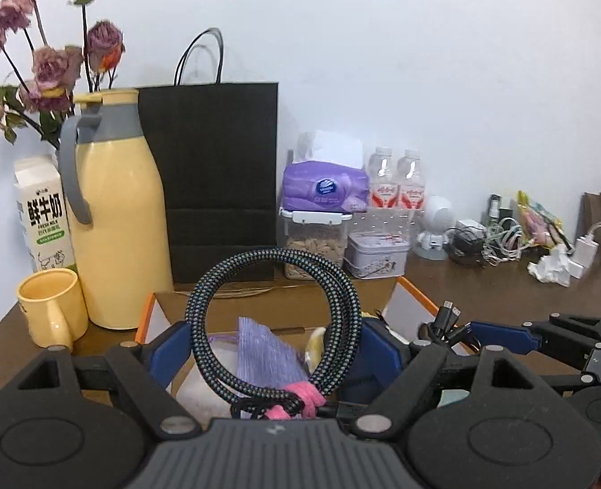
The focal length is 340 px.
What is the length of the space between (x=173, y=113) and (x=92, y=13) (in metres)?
0.314

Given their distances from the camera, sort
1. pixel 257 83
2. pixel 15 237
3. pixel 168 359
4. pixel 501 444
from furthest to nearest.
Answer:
pixel 15 237 → pixel 257 83 → pixel 168 359 → pixel 501 444

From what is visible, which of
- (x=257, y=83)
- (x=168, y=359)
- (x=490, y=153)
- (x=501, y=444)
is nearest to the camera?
(x=501, y=444)

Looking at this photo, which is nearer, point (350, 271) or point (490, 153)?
point (350, 271)

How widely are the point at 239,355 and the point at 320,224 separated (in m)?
0.292

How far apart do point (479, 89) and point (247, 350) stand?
0.750m

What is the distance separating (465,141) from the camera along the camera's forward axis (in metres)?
0.691

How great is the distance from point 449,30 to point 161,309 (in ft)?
2.572

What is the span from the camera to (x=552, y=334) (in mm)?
165

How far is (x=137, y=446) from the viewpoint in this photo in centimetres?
4.8

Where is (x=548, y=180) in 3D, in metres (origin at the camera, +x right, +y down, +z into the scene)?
(0.746, -0.189, 0.785)

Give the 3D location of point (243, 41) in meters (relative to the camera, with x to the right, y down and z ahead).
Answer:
(-0.099, -0.373, 0.530)

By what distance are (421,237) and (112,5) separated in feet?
2.656

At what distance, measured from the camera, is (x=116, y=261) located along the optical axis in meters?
0.372

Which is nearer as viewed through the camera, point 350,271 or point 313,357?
point 313,357

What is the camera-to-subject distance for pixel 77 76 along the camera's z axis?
343 millimetres

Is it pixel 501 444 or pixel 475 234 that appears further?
pixel 475 234

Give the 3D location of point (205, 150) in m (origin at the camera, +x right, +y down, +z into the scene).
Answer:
(-0.145, -0.146, 0.492)

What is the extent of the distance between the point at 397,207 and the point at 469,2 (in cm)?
55.0

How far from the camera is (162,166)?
489mm

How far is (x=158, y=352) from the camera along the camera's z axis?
11.1 centimetres

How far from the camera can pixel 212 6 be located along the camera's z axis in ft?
1.605

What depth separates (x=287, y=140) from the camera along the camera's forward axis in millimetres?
615
